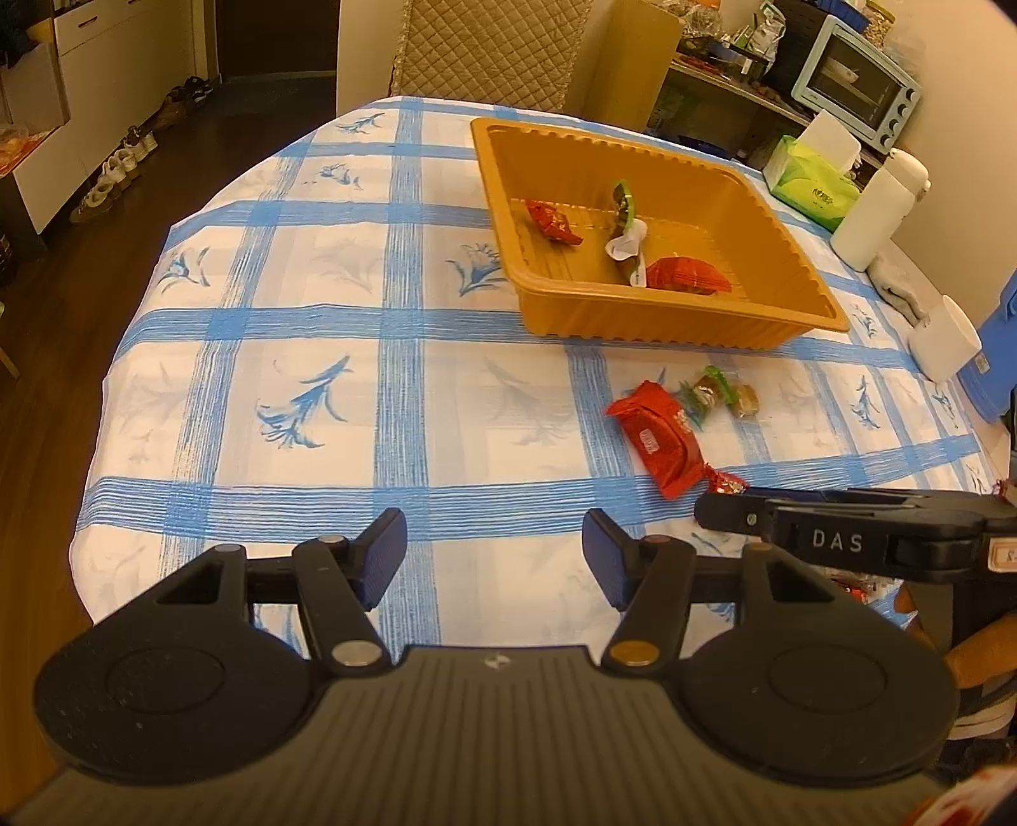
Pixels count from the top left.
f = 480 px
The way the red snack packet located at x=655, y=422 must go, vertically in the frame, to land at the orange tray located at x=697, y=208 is up.
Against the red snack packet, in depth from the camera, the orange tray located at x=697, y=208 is farther.
